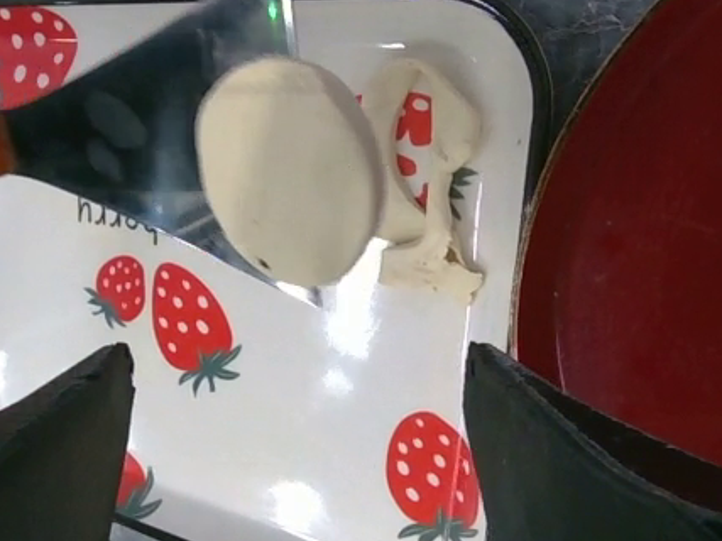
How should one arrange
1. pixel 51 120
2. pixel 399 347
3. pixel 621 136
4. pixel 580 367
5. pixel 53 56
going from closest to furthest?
pixel 51 120 < pixel 621 136 < pixel 580 367 < pixel 399 347 < pixel 53 56

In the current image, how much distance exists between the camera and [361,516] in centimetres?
32.9

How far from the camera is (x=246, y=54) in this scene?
0.558 ft

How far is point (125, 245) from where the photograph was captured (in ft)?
1.164

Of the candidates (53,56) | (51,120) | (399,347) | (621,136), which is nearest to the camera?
(51,120)

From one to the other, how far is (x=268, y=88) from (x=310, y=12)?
131 mm

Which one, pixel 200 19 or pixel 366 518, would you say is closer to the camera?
pixel 200 19

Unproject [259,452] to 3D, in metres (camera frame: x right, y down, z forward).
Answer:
(-0.049, 0.087, 0.346)

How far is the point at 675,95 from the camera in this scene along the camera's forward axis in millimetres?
246

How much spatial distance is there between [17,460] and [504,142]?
213 mm

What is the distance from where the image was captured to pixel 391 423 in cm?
31.3

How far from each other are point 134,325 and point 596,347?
0.721ft

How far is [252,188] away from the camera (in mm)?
174

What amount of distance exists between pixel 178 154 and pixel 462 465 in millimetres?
180

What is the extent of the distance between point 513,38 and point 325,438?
0.185 metres

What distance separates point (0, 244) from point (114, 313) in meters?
0.086

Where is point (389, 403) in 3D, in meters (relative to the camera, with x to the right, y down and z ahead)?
(0.012, 0.056, 0.311)

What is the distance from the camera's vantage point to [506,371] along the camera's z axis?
4.87 inches

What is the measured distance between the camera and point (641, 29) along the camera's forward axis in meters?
0.226

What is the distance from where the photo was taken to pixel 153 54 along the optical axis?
0.610 feet

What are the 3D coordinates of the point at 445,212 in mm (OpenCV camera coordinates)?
(31, -22, 276)

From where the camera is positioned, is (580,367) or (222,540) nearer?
(580,367)

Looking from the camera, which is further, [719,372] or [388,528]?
[388,528]
